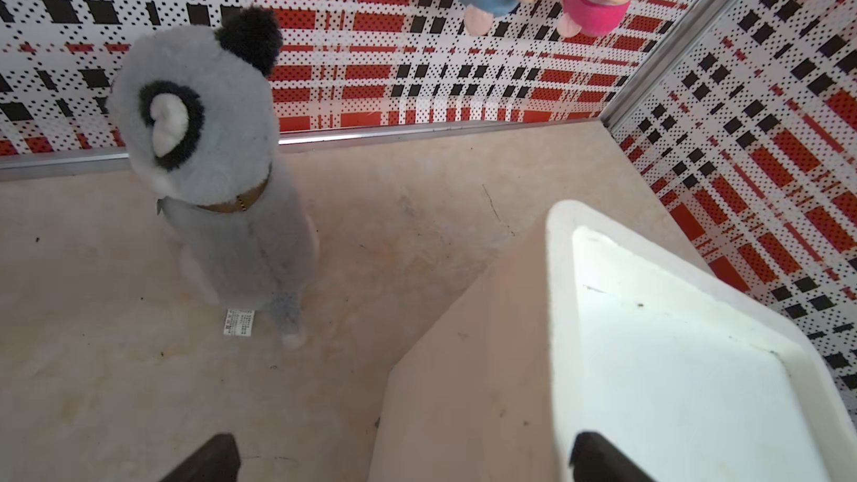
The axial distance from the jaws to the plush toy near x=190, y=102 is 0.155 meters.
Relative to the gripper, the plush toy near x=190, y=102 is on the left.
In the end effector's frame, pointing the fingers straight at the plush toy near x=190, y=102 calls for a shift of 0.123 meters left and 0.068 meters up.
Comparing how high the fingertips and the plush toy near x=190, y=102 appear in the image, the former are lower.
